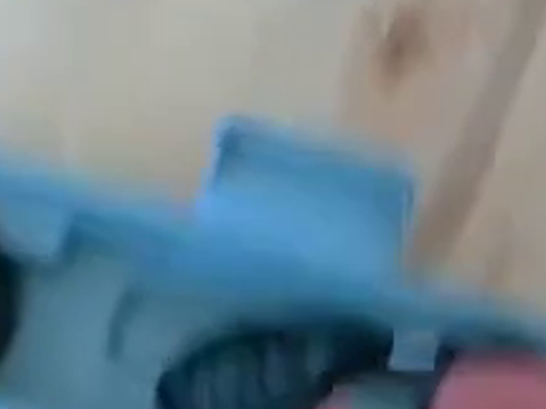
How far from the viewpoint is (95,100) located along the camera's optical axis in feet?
0.626

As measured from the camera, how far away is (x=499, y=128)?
184 mm

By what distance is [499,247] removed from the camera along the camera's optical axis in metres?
0.174

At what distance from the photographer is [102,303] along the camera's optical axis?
0.567ft

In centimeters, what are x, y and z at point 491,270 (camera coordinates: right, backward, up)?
(4.7, -17.2, -1.4)

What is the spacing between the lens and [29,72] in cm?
19.4

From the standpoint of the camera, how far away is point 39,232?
17.7 cm

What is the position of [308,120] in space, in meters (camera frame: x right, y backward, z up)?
(0.009, -0.187, 0.018)

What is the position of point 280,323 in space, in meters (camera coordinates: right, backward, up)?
(0.002, -0.167, -0.024)

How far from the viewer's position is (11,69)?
194 mm

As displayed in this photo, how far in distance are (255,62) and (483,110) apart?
0.053 meters

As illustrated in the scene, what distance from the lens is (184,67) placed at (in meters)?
0.193

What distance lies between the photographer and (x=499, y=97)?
18.7 cm
